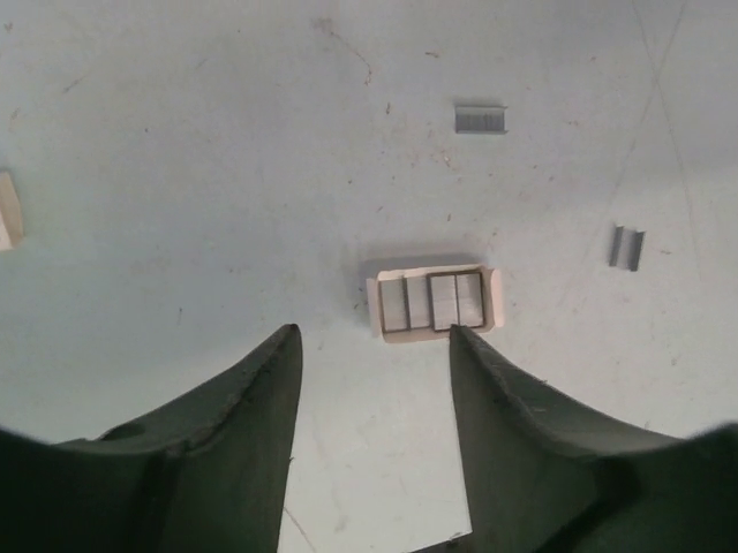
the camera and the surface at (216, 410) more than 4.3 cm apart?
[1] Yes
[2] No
[1] Yes
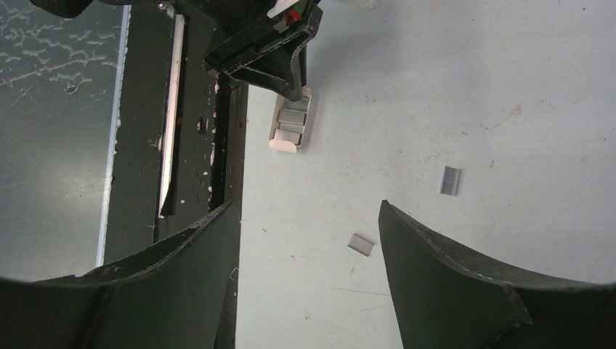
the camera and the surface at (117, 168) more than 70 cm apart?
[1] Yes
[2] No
[2] No
